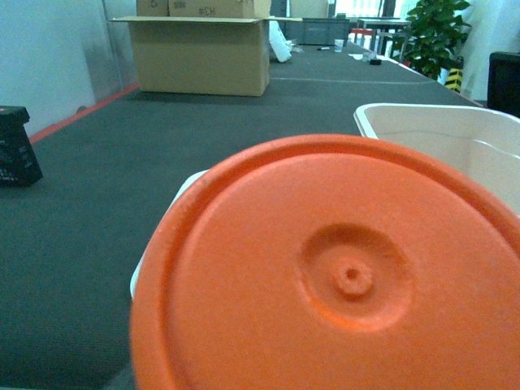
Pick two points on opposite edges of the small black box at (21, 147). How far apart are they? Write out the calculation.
Physical span ≈ 14.2 cm
Endpoints: (21, 106), (21, 187)
Span in pixels = 187 - 106 = 81 px
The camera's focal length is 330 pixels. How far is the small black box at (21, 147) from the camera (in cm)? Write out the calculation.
Distance = focal length × physical span / span in pixels = 330 × 14.2 / 81 = 57.9 cm
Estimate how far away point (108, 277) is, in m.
0.405
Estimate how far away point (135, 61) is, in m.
1.139
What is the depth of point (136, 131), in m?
0.857
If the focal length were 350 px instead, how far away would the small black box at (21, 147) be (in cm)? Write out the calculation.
Distance = focal length × physical span / span in pixels = 350 × 14.2 / 81 = 61.4 cm
